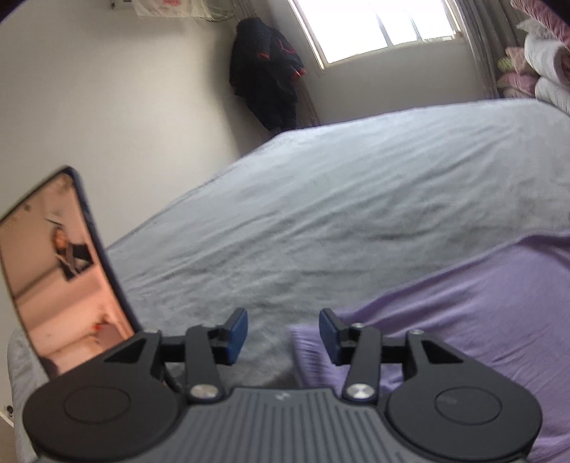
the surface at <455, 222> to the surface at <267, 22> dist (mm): 2790
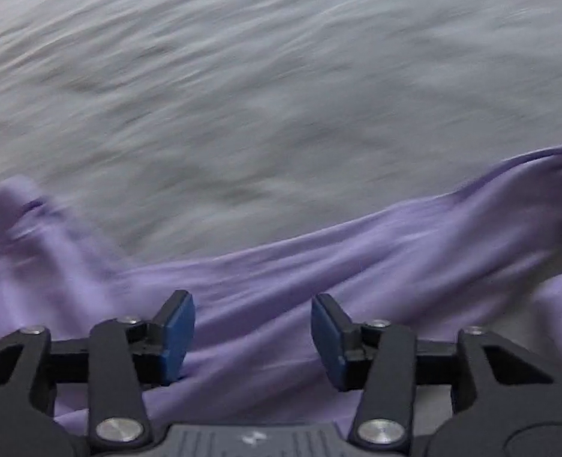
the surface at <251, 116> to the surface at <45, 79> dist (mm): 226
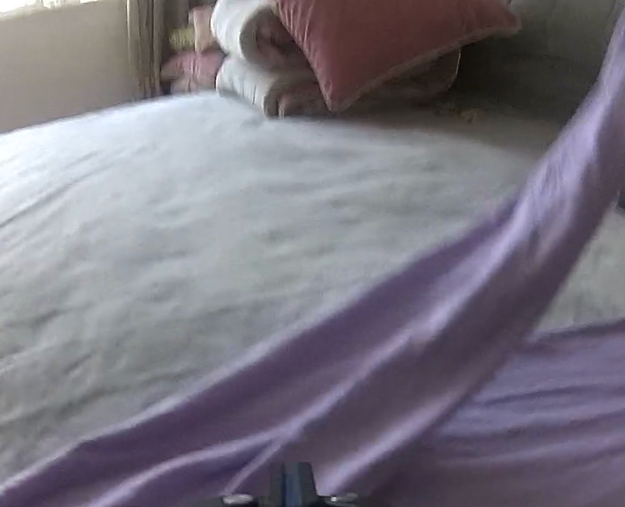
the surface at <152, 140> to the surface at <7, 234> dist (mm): 460
